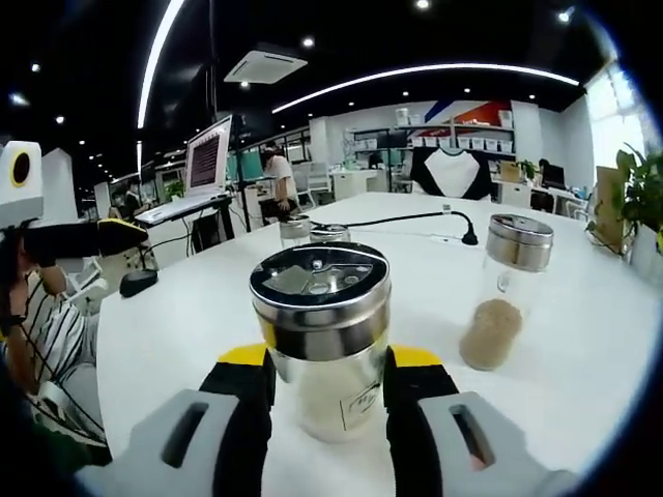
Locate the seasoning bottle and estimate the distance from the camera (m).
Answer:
(324, 353), 0.067 m

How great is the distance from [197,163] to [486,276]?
0.853m

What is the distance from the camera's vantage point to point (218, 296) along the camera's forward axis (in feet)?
0.938

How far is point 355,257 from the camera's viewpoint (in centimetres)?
8.6

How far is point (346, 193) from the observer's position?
3.363m

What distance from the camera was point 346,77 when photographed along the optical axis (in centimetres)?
315.1

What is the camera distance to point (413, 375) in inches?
2.83

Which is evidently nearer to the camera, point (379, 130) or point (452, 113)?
point (452, 113)

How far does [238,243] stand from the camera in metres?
0.504

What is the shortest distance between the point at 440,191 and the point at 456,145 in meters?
3.830

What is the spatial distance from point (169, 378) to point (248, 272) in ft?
0.750

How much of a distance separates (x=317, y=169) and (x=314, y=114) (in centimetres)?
315.9

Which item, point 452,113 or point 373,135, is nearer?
point 452,113

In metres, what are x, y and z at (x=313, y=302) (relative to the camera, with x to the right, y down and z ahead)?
(-0.005, 0.016, 0.063)

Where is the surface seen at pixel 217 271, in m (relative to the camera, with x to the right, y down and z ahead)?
(-0.208, 0.044, 0.365)

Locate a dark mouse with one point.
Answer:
(135, 281)

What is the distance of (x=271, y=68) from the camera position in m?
2.218

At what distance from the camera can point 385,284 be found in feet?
0.238

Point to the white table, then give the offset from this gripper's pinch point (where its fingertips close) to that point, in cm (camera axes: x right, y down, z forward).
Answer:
[186, 312], offset (-20.9, 3.4, 11.9)

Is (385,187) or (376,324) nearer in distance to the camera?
(376,324)
